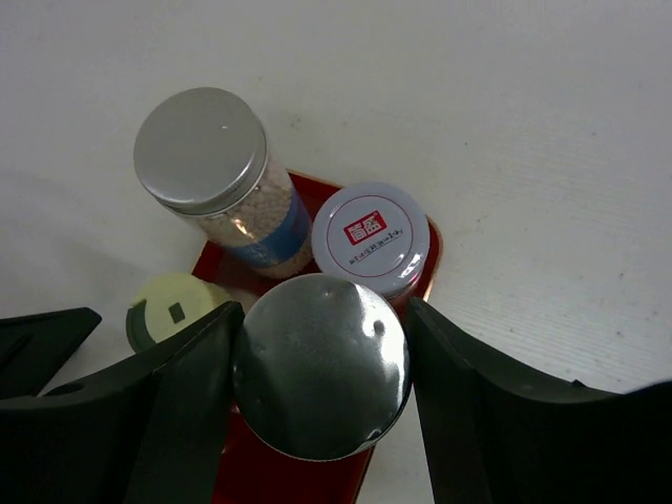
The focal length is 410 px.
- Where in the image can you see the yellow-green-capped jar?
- <173, 312>
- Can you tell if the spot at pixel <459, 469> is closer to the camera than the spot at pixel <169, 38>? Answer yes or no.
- Yes
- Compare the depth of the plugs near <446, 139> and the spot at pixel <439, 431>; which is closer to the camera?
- Not in frame
